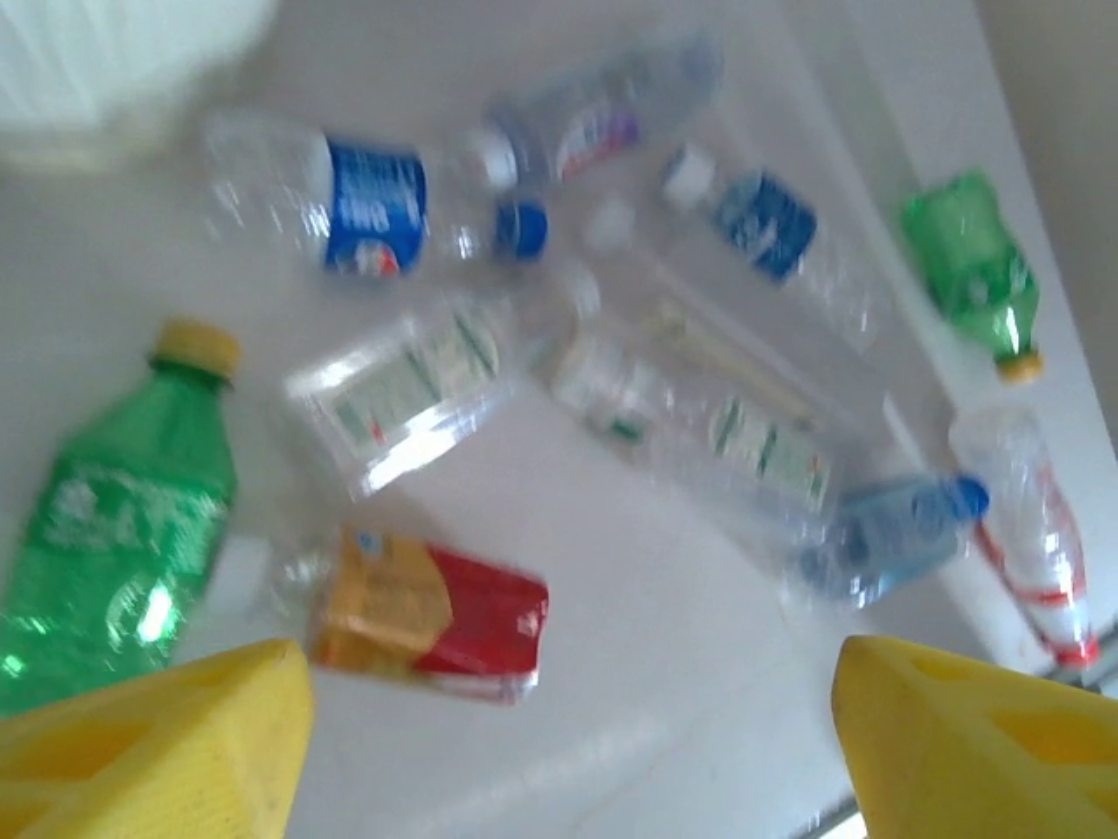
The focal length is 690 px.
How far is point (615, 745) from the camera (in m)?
0.353
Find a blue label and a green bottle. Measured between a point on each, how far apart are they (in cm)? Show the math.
Blue label: pixel (378, 219), depth ≈ 29.2 cm
Green bottle: pixel (126, 525), depth ≈ 22.6 cm
Difference in the image plane ≈ 13.7 cm
Depth difference = 29.2 - 22.6 = 6.6 cm
Total distance = sqrt(difference in the image plane^2 + depth difference^2) = sqrt(13.7^2 + 6.6^2) = 15.2 cm
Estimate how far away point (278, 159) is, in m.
0.276
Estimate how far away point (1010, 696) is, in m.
0.071
